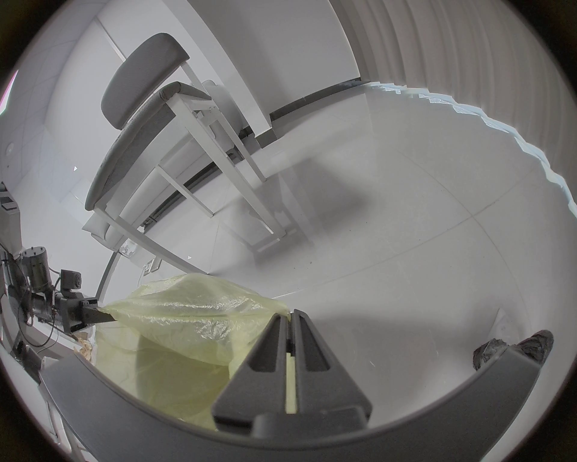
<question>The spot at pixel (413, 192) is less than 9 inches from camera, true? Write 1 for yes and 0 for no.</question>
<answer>0</answer>
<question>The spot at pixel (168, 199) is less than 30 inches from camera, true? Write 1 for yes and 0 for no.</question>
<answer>0</answer>
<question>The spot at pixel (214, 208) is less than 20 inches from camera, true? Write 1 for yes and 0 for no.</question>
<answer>0</answer>
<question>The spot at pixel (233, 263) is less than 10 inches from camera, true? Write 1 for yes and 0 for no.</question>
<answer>0</answer>
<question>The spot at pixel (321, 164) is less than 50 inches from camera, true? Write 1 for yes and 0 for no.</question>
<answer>1</answer>
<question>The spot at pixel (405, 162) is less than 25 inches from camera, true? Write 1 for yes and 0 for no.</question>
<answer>1</answer>
